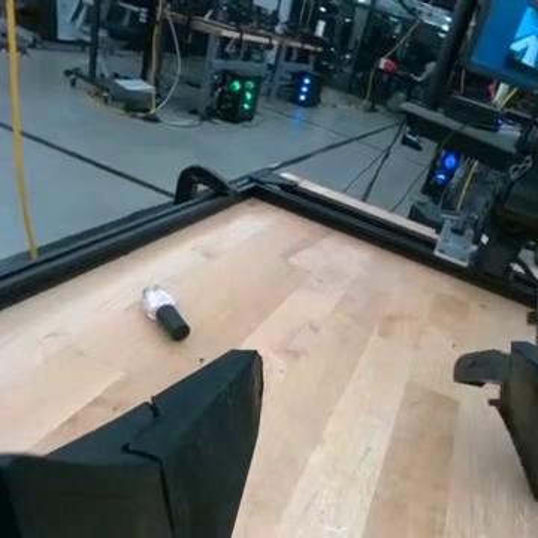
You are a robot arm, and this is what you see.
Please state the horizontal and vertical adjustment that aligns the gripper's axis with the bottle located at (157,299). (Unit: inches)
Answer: left: 6.4 inches, then down: 4.0 inches
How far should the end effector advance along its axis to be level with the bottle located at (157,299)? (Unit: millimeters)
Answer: approximately 274 millimeters
